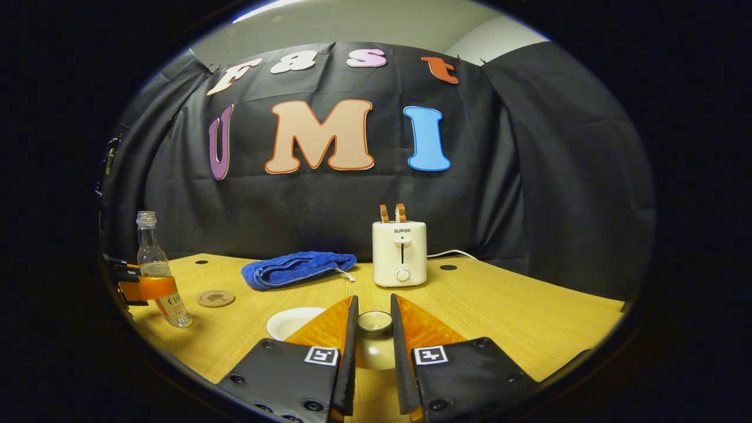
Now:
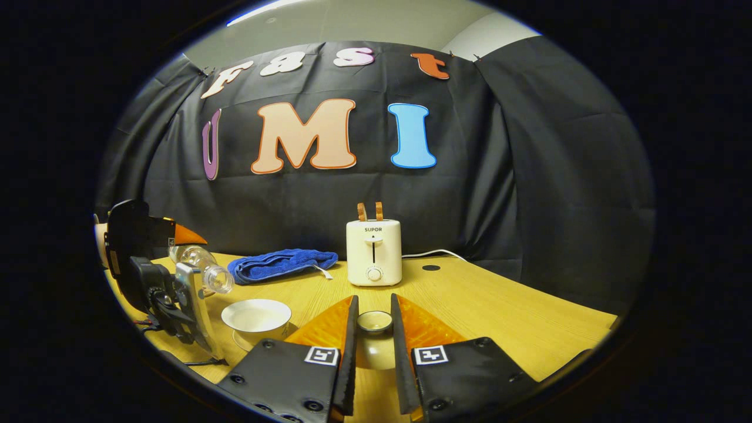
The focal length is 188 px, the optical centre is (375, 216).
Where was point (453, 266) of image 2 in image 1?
[469, 265]
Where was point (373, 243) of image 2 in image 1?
[402, 244]
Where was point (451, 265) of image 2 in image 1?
[466, 265]
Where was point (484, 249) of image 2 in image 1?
[494, 249]
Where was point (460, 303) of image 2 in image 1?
[486, 298]
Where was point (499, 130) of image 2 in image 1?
[507, 134]
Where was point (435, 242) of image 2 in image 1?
[449, 242]
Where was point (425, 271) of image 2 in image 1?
[443, 270]
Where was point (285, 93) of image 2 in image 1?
[299, 91]
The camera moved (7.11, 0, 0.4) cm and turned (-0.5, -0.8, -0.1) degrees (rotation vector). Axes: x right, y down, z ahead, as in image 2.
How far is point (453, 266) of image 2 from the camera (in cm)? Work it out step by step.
In image 1: (469, 265)
Lens distortion: too large to triangulate
Depth by eye ~ 55.9 cm
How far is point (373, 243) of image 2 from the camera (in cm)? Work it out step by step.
In image 1: (402, 244)
Lens distortion: small
With the camera's turn undone = (402, 244) rotated by (0.5, 0.8, 0.1) degrees = (405, 242)
Shift in x = 405 - 373 = 32 px
Pixels from centre = 405 - 375 = 30 px
Depth = (focal length * move right - pixels from centre * move ahead) / shift = (188 * 7.11 - 30 * 0.4) / 32 = (1336.68 - 12) / 32 = 1324.68 / 32 = 41.4 cm
